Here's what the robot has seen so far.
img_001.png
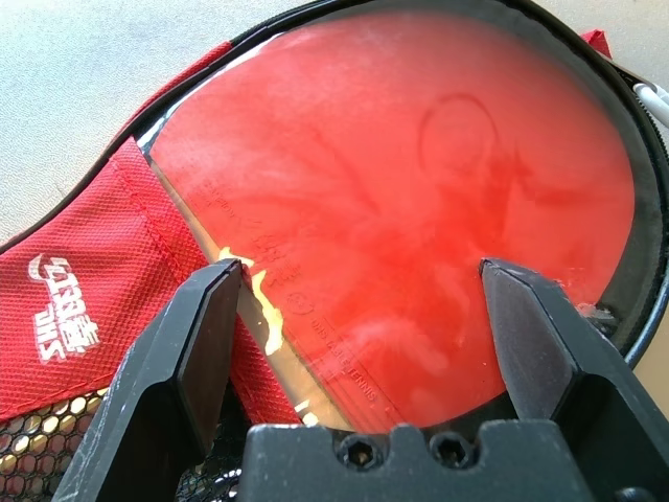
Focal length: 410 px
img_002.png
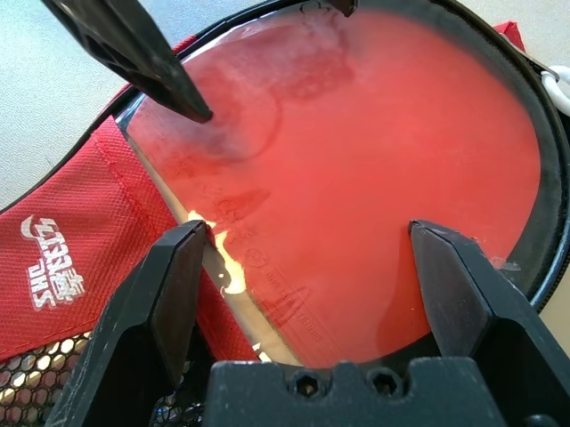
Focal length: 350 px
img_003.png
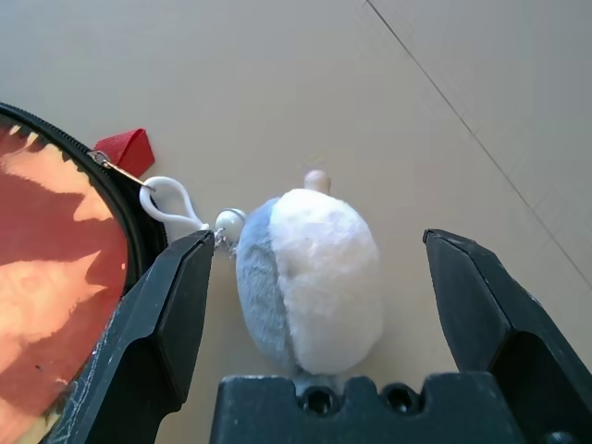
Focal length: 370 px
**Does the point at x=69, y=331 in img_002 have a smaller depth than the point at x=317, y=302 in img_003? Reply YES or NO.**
YES

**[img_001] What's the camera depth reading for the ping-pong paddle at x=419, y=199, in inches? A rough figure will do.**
5 inches

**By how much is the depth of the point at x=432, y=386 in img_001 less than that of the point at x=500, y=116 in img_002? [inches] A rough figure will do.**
1 inch

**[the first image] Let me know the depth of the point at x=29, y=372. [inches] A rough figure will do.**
4 inches

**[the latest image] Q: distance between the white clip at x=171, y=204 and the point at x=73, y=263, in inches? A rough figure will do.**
2 inches

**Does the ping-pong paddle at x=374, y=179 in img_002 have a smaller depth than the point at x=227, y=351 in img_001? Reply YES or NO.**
NO

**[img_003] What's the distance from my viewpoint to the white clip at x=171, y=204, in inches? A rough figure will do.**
7 inches

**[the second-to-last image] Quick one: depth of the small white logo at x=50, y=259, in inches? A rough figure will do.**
4 inches

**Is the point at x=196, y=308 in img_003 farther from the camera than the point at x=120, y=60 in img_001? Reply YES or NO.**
NO

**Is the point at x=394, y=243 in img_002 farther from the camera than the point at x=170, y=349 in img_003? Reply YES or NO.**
YES

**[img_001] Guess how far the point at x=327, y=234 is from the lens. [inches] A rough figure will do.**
5 inches

